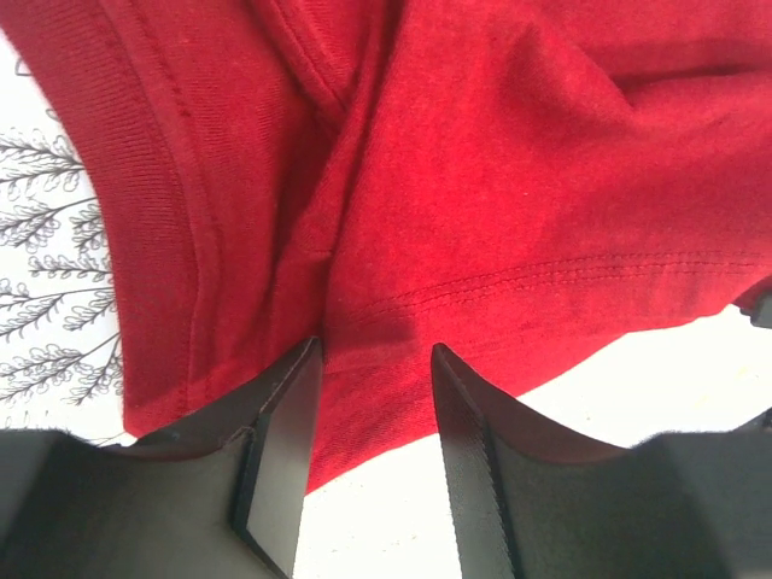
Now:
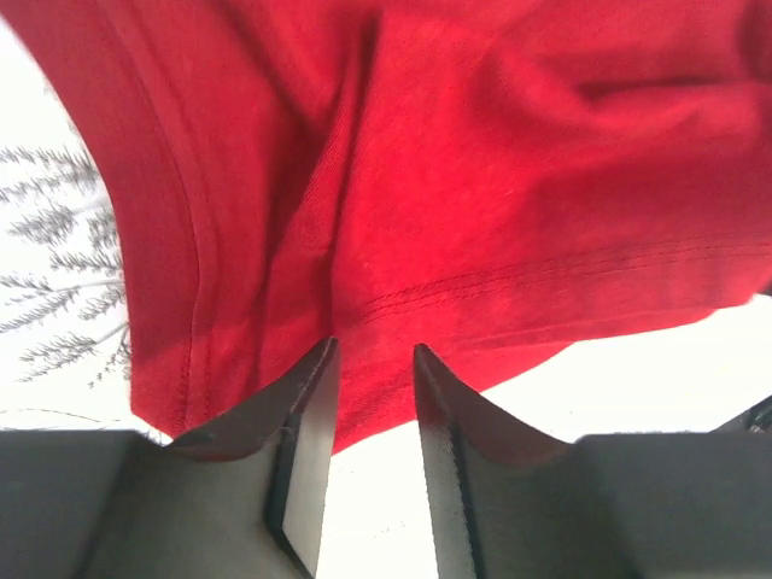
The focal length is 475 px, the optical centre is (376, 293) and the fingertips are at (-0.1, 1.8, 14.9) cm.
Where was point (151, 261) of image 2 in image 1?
[144, 265]
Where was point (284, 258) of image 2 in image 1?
[290, 261]
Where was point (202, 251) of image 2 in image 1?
[201, 254]
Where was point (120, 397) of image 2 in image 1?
[113, 415]
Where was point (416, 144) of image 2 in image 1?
[437, 133]
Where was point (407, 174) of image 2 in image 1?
[424, 167]
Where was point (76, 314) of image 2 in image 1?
[61, 324]
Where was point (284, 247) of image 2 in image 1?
[291, 249]
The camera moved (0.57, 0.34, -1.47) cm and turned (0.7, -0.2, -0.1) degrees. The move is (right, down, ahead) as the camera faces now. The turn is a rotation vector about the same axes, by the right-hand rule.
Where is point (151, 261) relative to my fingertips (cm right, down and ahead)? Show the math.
Same point in image 1: (144, 265)
Lens distortion: small
Corrected for the turn = (144, 265) rotated by (-0.7, 0.2, 0.1) degrees = (146, 270)
Shift in y = 270 - 261 = 9 px, too small to triangulate
Depth ~ 13.0 cm
Right of the camera = (x - centre x) * depth / focal length = (151 - 376) * 13.0 / 475 = -6.2 cm
Down from the camera = (y - centre y) * depth / focal length = (261 - 293) * 13.0 / 475 = -0.9 cm
Offset = (right, down, depth) - fingertips = (-6.2, -0.9, 13.0) - (-0.1, 1.8, 14.9) = (-6.1, -2.7, -1.9) cm
Between the fingers? no
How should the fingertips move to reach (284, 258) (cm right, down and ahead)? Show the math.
Same point in image 1: (290, 261)
Lens distortion: small
Corrected for the turn = (290, 261) rotated by (-0.7, 0.2, 0.1) degrees = (292, 267)
Shift in y = 267 - 258 = 9 px, too small to triangulate
Depth ~ 14.6 cm
Right of the camera = (x - centre x) * depth / focal length = (284 - 376) * 14.6 / 475 = -2.8 cm
Down from the camera = (y - centre y) * depth / focal length = (258 - 293) * 14.6 / 475 = -1.1 cm
Offset = (right, down, depth) - fingertips = (-2.8, -1.1, 14.6) - (-0.1, 1.8, 14.9) = (-2.7, -2.9, -0.3) cm
Between the fingers? no
